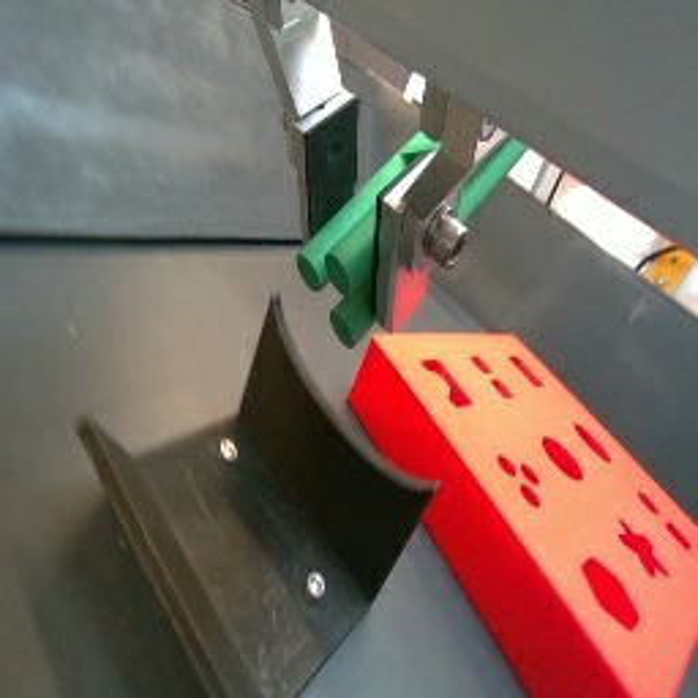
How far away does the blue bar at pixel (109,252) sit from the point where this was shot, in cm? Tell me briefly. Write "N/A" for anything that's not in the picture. N/A
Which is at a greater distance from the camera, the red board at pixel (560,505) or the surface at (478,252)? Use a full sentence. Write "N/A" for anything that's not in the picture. Looking at the red board at pixel (560,505) and the surface at (478,252), the one further back is the surface at (478,252).
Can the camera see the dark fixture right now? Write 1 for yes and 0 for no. 1
